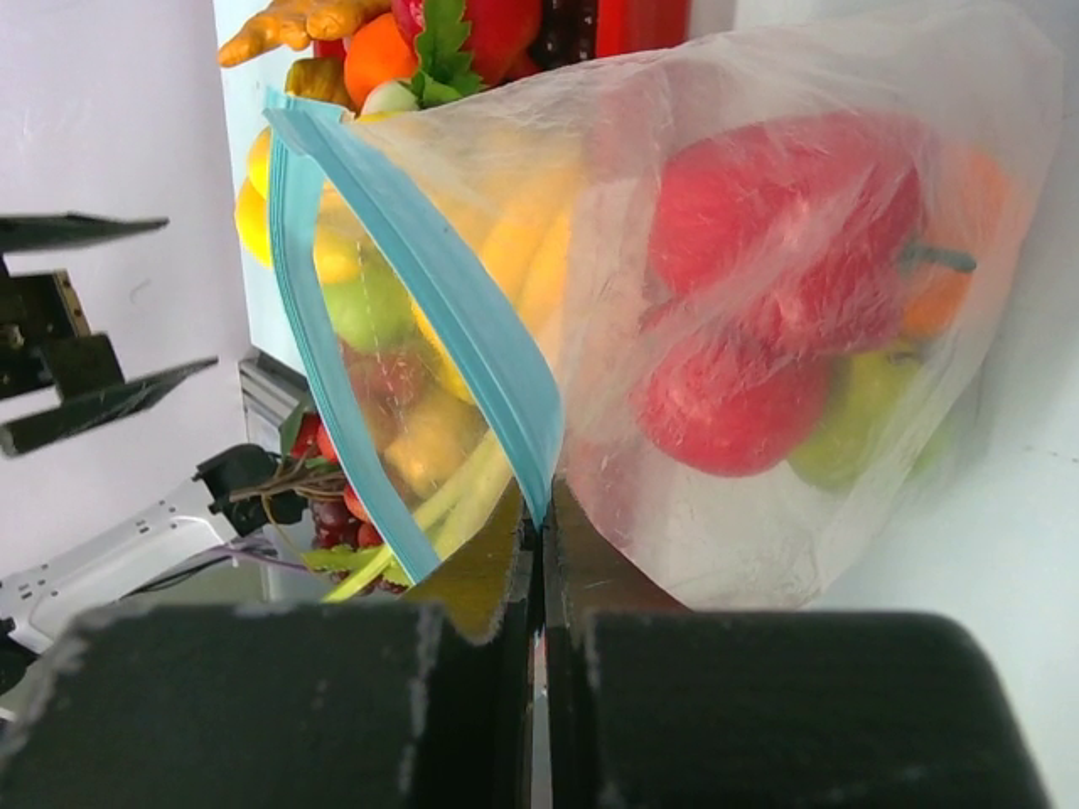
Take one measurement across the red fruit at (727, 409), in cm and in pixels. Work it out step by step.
Real span ≈ 5.5 cm
Endpoints: (711, 472), (744, 343)
Span in the image = √((744 - 711)² + (472 - 343)²) = 133 px
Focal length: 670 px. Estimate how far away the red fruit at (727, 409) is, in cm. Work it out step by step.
Distance = focal length × real span / span in the image = 670 × 5.5 / 133 = 27.7 cm
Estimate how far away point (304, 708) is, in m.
0.033
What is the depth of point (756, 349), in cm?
25.8
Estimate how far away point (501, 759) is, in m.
0.066
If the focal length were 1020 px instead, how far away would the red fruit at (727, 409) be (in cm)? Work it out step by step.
Distance = focal length × real span / span in the image = 1020 × 5.5 / 133 = 42.2 cm
